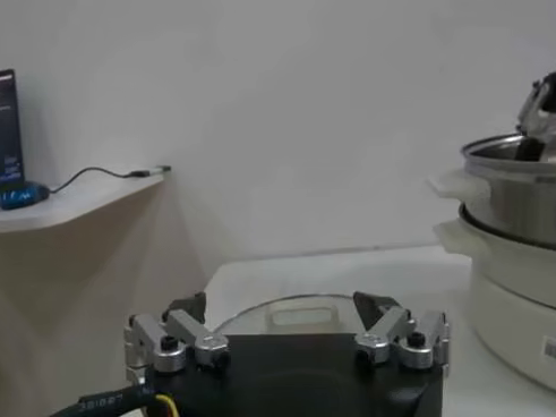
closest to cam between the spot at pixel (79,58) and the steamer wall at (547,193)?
the steamer wall at (547,193)
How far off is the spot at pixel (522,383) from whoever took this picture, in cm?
37.1 centimeters
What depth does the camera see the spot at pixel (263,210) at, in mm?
769 millimeters
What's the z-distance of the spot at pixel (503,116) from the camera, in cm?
67.4 centimeters
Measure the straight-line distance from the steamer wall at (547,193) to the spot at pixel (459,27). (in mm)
463 millimeters
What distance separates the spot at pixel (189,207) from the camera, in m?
0.788 meters
